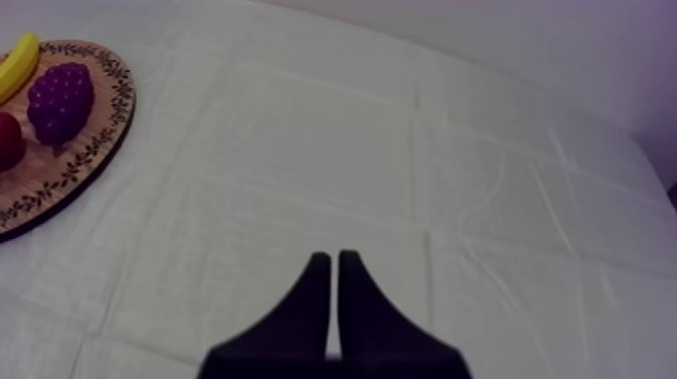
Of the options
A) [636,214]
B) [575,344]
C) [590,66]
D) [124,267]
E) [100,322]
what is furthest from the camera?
[590,66]

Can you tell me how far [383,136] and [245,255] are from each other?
0.691 feet

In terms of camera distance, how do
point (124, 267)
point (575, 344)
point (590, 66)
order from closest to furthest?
point (124, 267) < point (575, 344) < point (590, 66)

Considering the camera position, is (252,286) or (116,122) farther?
(116,122)

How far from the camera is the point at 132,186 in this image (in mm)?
302

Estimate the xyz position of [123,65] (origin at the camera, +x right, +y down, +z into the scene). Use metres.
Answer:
(-0.266, -0.148, 0.388)

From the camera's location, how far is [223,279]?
0.887 ft

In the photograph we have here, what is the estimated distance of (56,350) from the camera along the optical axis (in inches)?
7.75

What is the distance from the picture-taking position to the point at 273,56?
478mm

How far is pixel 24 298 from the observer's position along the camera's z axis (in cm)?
20.9

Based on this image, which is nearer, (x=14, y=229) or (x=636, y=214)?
(x=14, y=229)

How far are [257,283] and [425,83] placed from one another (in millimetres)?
380

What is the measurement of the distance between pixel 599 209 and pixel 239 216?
45.4 centimetres

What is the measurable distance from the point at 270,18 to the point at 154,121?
27.8 centimetres

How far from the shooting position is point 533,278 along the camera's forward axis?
1.135ft

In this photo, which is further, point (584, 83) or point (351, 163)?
point (584, 83)

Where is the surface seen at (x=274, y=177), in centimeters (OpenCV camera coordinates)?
(-6.8, -1.2, 34.9)

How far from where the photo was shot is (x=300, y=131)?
399 mm

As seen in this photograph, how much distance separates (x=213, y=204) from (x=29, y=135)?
224mm

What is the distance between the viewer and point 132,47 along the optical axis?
42.9cm

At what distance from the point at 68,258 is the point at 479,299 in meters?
0.339

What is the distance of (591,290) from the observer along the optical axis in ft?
1.160

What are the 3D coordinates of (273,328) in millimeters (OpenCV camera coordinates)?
(-14, 25, 67)
